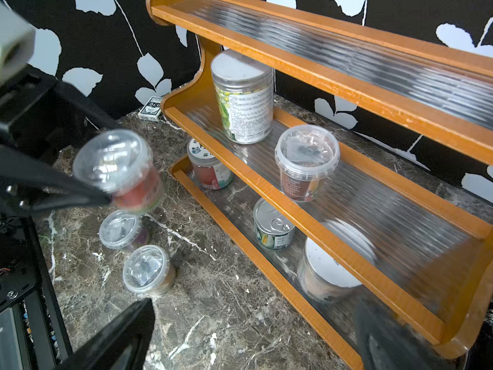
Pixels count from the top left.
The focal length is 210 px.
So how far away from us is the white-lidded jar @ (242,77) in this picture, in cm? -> 25.1
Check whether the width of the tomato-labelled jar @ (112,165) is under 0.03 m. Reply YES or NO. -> NO
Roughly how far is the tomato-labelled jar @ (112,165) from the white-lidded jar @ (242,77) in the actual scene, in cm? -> 16.9
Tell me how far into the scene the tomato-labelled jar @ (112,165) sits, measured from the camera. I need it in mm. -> 200
